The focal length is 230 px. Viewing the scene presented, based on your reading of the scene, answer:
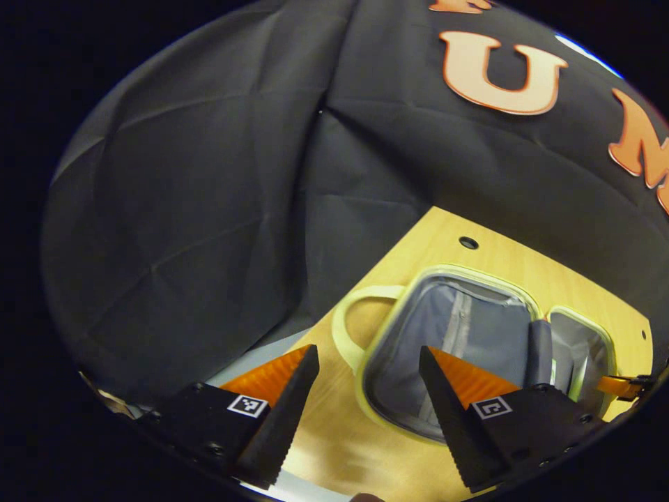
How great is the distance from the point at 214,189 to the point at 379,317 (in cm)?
51.7

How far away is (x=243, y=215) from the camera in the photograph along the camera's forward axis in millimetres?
615

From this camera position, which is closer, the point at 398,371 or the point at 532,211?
the point at 398,371

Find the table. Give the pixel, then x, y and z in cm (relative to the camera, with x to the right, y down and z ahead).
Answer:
(442, 244), at (25.8, -1.9, 49.3)

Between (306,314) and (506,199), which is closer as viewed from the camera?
(506,199)

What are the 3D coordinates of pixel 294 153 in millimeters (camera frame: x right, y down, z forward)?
(-131, -330, 609)

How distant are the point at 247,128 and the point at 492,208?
2.324 ft

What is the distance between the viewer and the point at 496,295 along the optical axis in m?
0.312

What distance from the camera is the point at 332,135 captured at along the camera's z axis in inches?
24.36

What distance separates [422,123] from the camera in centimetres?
47.3

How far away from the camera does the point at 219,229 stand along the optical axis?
1.900 feet

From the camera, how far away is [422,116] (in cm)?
45.9

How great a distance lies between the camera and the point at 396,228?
0.751 meters

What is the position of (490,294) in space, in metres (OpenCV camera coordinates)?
(0.272, 0.088, 0.316)

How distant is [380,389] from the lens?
20.2cm

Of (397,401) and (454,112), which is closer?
(397,401)

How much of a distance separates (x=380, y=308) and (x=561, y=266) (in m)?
0.653

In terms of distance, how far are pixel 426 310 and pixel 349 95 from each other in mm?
669
